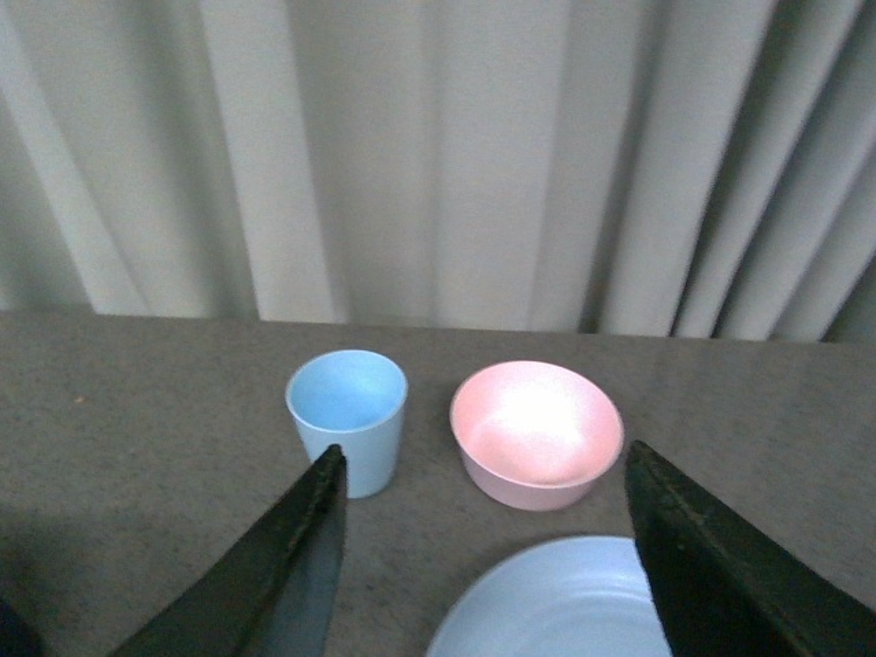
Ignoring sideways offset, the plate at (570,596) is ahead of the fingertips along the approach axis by 11.8 centimeters.
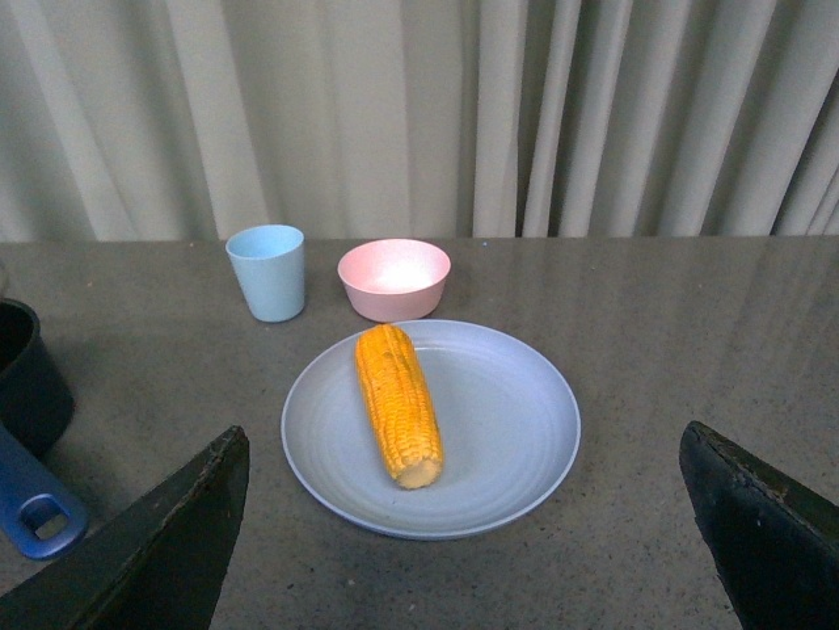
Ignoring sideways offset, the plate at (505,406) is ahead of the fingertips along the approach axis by 25.8 centimeters.
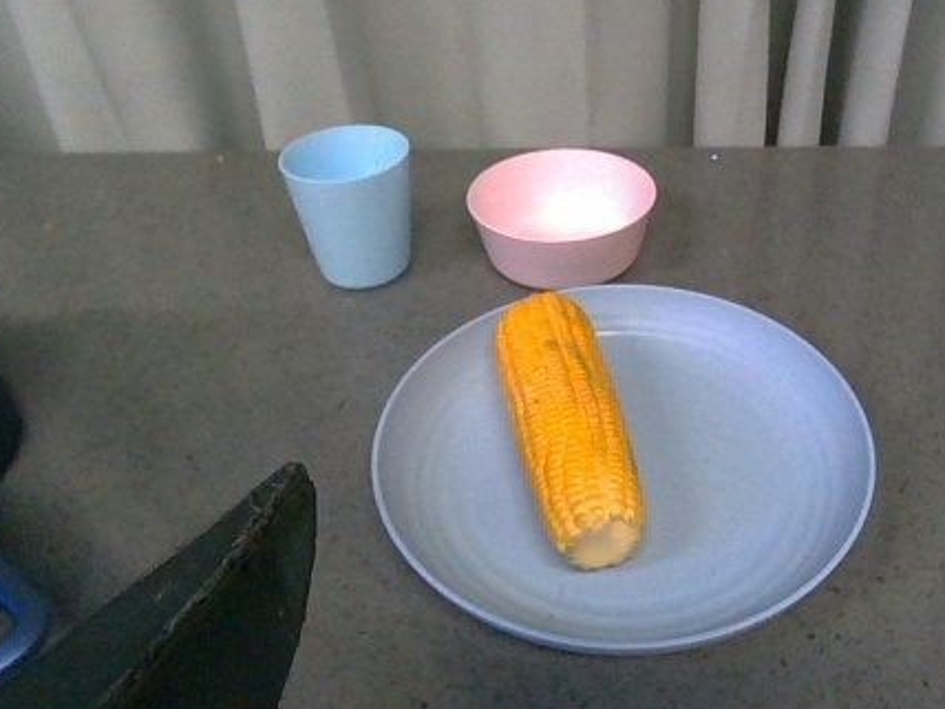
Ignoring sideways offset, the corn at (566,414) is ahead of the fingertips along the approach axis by 22.2 centimeters.
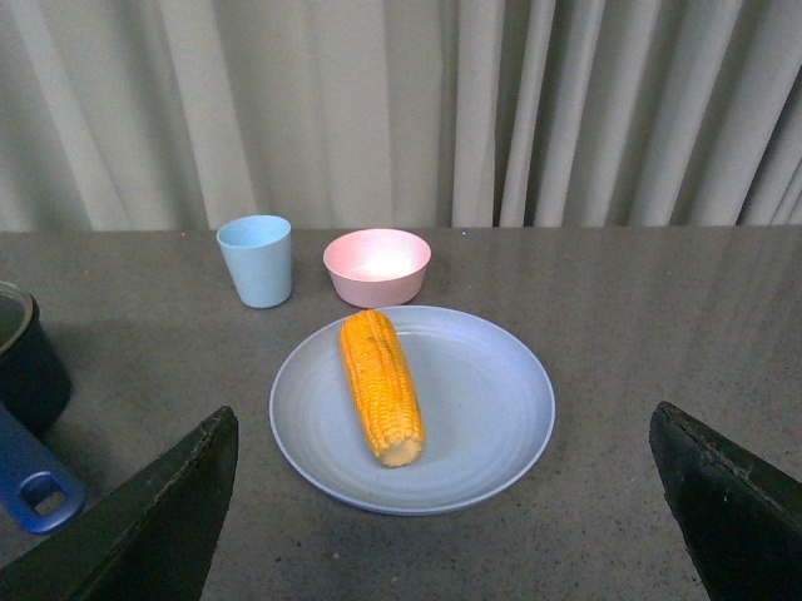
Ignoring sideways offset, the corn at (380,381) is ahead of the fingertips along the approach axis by 21.9 centimeters.
